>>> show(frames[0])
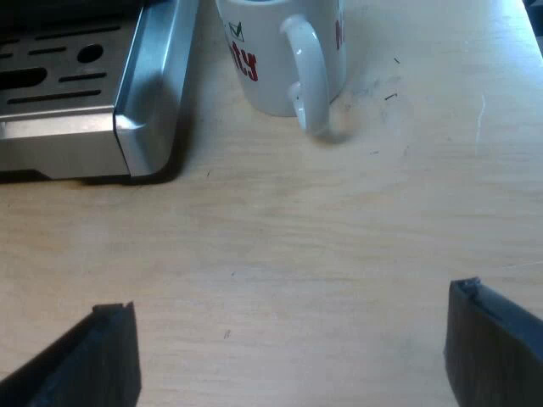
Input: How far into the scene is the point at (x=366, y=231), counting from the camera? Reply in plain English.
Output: Approximately 32.0 centimeters.
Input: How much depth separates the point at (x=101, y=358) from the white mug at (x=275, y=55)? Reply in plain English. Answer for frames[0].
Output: The white mug at (x=275, y=55) sits 24.0 centimeters further back.
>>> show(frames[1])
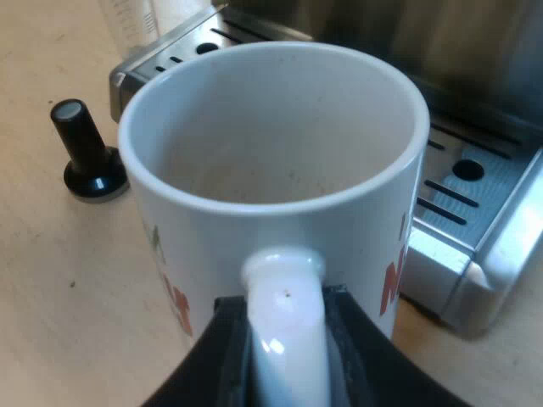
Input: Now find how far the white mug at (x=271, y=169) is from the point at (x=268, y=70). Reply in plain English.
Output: Straight line: 3.8 centimeters.
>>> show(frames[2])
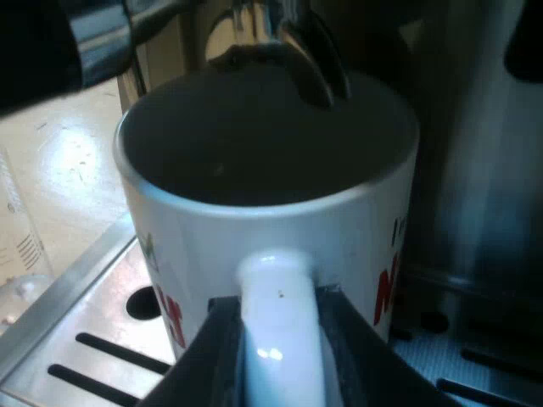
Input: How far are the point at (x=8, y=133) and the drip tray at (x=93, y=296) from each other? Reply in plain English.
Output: 28.6 centimeters
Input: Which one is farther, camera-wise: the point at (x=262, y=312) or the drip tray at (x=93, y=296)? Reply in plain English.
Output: The drip tray at (x=93, y=296).
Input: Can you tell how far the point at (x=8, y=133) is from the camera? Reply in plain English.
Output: 44.4 centimeters from the camera.
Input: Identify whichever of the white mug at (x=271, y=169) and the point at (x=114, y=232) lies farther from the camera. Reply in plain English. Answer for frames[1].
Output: The point at (x=114, y=232), I'd say.
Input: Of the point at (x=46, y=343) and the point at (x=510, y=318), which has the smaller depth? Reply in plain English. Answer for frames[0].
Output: The point at (x=510, y=318) is nearer.
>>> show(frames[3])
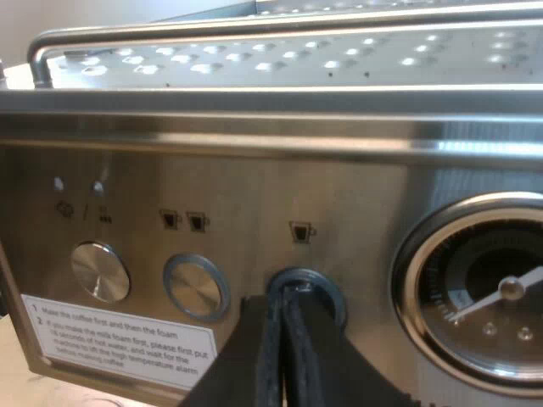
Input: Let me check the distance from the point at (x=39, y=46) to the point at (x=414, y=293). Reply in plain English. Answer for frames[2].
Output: It's about 17.3 centimeters.
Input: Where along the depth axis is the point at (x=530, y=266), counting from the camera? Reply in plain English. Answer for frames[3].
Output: Roughly 10.4 centimeters.
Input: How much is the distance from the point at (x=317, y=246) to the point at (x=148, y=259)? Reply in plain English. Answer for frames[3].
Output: Roughly 4.7 centimeters.
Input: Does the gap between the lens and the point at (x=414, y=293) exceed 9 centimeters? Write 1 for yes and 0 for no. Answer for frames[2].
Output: 1
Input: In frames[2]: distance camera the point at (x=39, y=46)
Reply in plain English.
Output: The depth is 8.6 centimeters.
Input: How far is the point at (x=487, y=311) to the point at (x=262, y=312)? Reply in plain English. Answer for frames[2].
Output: ~13.5 centimeters
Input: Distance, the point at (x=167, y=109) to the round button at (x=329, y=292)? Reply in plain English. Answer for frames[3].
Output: They're about 5.5 centimeters apart.
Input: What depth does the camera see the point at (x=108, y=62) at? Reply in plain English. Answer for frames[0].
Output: It's about 35.4 centimeters away.
